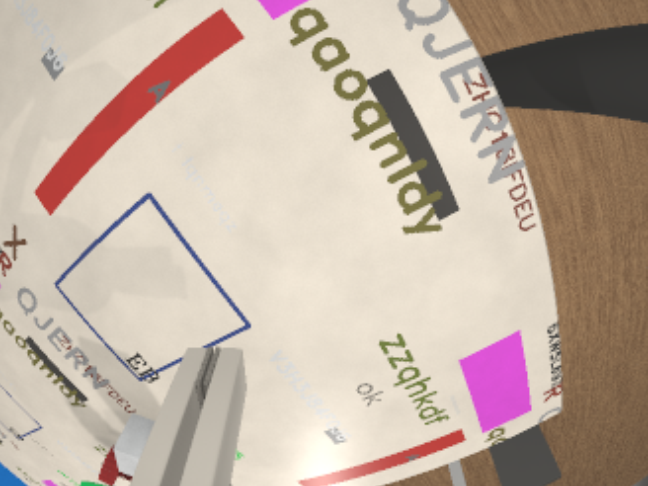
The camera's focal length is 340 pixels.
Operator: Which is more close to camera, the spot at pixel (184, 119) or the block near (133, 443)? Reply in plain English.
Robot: Looks like the spot at pixel (184, 119).
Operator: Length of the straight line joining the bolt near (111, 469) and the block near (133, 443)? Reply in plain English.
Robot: ~0.064 m
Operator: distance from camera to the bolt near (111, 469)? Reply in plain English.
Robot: Close to 0.202 m.
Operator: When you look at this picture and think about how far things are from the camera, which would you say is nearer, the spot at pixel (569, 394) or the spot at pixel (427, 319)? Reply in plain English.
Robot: Going with the spot at pixel (427, 319).
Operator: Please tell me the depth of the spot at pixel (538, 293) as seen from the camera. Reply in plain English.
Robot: The camera is 0.174 m from the spot at pixel (538, 293).
